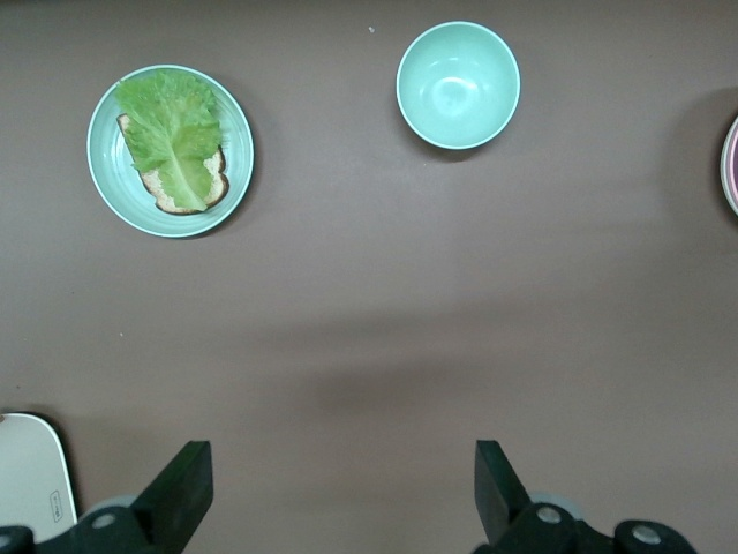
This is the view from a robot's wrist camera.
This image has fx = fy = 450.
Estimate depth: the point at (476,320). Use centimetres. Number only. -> 56.6
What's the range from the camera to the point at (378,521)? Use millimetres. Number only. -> 600
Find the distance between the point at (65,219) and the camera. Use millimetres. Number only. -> 564
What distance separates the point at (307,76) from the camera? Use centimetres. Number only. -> 53.9
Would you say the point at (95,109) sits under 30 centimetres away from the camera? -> no
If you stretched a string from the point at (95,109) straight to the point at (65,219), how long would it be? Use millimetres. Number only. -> 144
